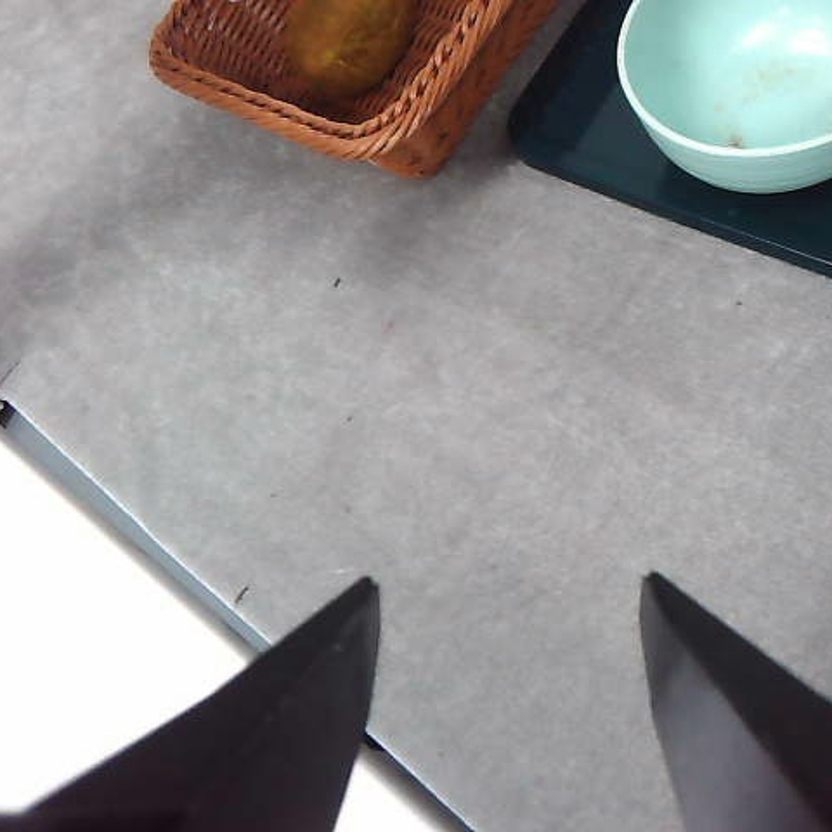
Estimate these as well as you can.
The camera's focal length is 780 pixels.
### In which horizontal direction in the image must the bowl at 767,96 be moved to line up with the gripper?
Left.

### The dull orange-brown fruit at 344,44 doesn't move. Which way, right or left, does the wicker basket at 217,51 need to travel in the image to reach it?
Right.

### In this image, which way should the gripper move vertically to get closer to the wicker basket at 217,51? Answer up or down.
Up.

